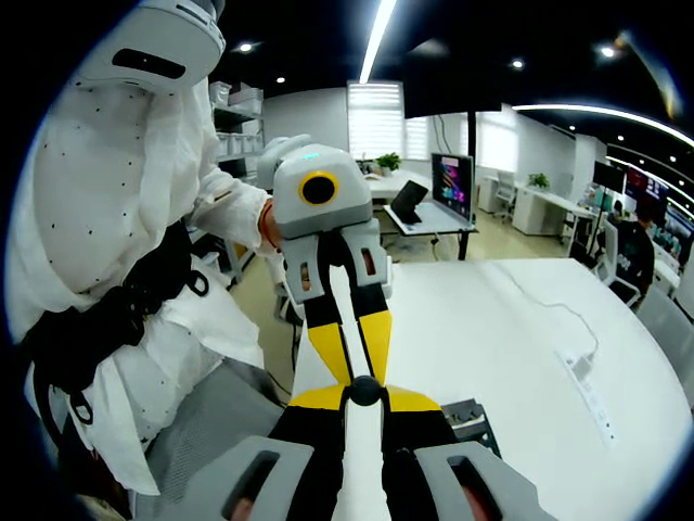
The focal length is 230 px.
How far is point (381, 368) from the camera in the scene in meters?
0.13

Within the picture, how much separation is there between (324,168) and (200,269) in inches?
8.35

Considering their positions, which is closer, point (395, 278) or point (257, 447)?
point (257, 447)

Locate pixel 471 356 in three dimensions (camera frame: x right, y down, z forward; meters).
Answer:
(0.226, 0.161, 0.396)

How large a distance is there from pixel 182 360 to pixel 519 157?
222.54 inches

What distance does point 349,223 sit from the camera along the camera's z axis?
18.4 cm

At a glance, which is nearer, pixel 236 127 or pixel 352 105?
pixel 236 127

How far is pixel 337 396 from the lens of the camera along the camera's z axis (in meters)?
0.09

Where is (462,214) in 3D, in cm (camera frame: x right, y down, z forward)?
(37.7, -21.8, 74.3)

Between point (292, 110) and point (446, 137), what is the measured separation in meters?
3.00

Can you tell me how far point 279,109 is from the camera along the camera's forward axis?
3.38 metres

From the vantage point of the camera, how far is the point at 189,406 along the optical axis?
18.8cm

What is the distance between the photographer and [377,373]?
128 mm

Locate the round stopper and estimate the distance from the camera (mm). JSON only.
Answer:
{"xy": [363, 392], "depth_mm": 113}

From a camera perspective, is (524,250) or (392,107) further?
(392,107)

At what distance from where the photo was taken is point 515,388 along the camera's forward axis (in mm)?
313

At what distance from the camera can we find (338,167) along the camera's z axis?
144mm

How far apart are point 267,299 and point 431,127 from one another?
420.3 cm
